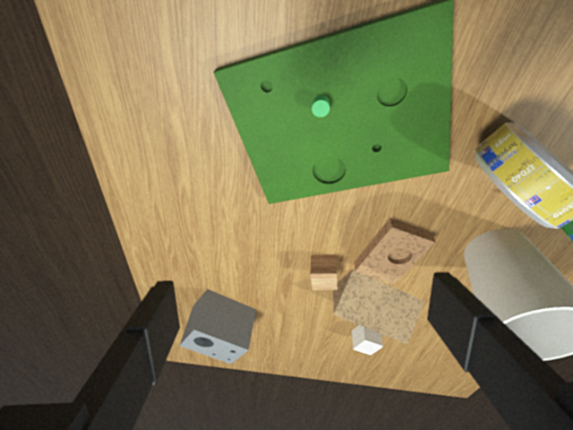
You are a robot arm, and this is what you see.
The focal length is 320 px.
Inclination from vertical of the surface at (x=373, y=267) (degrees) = 90
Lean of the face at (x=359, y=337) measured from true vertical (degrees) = 0
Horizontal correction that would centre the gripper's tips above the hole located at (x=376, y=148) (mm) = 64
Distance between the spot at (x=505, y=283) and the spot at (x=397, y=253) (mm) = 106
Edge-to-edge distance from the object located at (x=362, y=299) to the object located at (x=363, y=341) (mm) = 41
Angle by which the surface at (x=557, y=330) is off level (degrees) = 82
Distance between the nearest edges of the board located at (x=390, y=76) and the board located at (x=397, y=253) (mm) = 54
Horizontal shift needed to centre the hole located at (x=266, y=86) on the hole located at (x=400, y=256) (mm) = 231
